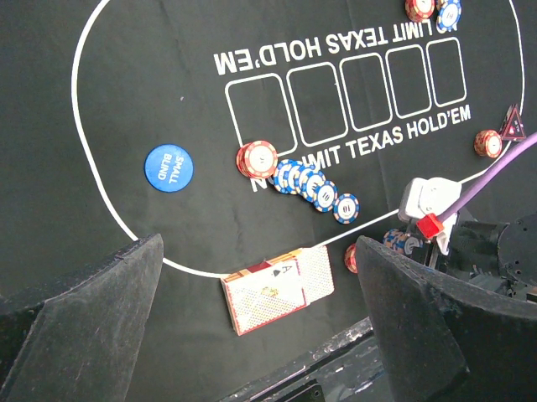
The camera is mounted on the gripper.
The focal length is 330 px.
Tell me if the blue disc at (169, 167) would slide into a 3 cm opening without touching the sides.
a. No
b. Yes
a
